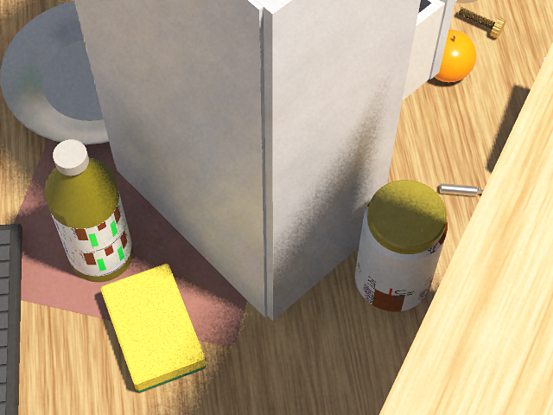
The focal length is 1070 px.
- Of the bolt at <485, 22> and the jar at <400, 245>, which sits deeper in the scene?
- The bolt
- From the camera, how far is the sponge at <153, 328>?
- About 105.6cm
- What is the distance between the jar at <400, 245> and the bolt at <485, 22>, measured point to point?
- About 40.4cm
- distance camera the spot at <413, 211>
- About 98.9cm
